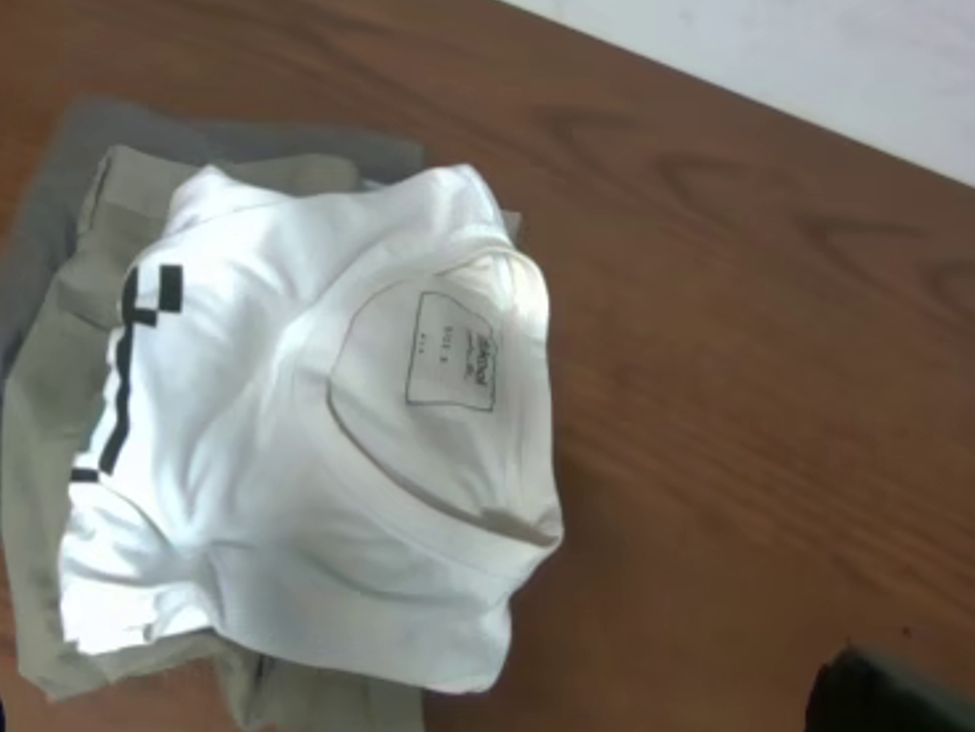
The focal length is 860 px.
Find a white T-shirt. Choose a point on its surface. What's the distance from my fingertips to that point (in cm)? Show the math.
Where the fingertips would meet: at (399, 695), depth ≈ 9.5 cm
White T-shirt: at (316, 513), depth ≈ 35.9 cm
Forward = object depth − fingertip depth = 35.9 − 9.5 = 26.4 cm
Right of the fingertips ≈ -3.7 cm
Down from the fingertips ≈ 1.7 cm
Distance = √(forward² + right² + down²) = √(26.4² + (-3.7)² + 1.7²) = 26.7 cm
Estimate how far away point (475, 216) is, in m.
0.427
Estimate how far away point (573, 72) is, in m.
0.628
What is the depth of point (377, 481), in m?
0.361
